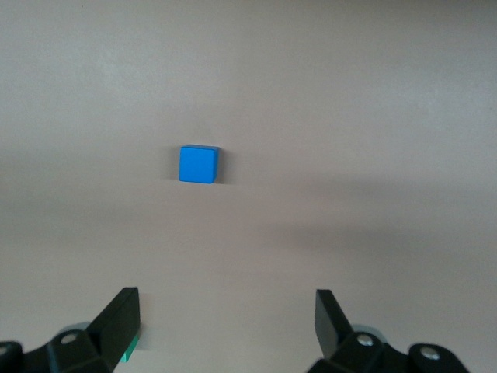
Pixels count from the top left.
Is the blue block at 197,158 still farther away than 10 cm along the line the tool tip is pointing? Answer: Yes.
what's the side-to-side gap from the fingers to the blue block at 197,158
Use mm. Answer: Left: 61 mm.
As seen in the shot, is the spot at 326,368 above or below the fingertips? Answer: Below.
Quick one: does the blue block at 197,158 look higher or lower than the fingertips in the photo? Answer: Higher.
